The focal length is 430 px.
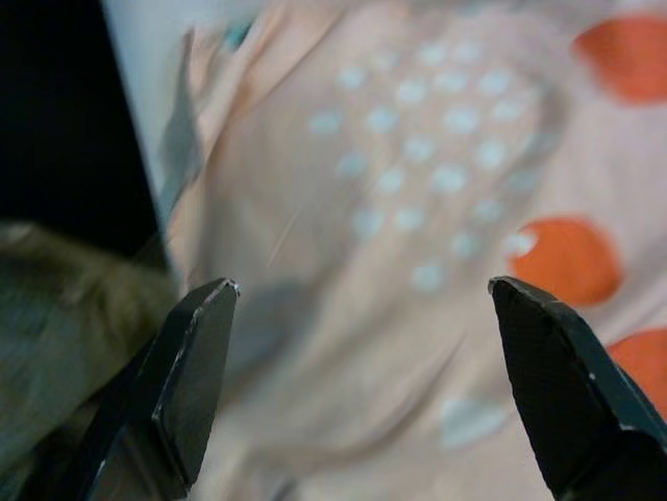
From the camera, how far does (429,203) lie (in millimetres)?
209

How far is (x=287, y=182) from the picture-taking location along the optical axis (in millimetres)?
217

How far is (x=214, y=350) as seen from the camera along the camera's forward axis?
0.305 feet

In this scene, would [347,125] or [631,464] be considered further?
[347,125]

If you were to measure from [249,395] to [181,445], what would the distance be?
13.0 cm

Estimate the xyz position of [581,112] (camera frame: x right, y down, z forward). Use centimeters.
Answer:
(12.8, -7.1, 22.1)

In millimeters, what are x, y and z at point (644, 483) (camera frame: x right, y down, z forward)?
(47, 36, 64)

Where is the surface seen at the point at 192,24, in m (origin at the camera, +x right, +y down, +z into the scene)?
(-0.080, -0.125, 0.236)

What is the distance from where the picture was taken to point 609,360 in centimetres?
7.4

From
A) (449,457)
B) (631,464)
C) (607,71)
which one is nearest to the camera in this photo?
(631,464)

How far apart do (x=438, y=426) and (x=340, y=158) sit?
0.436 ft

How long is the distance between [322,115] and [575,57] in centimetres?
14.7

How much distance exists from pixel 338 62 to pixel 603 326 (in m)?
0.188

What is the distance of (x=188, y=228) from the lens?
0.750ft

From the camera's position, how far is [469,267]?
0.655 ft

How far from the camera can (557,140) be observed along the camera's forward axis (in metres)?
0.215

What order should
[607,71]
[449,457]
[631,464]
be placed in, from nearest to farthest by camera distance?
[631,464] < [449,457] < [607,71]

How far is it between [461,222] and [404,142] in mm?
50

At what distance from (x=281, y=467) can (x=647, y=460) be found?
158 mm

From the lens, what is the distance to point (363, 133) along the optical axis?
21.8 cm

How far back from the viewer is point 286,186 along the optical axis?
0.709 feet

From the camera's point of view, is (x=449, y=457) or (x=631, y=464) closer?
(x=631, y=464)

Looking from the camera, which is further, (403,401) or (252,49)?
(252,49)
